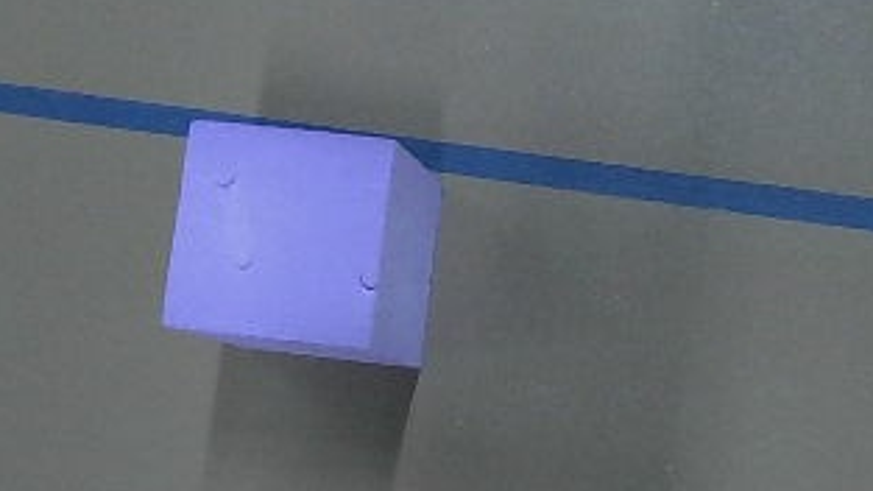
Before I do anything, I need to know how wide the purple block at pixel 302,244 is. Around 7.9 cm.
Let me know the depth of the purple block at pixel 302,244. Around 36.0 cm.
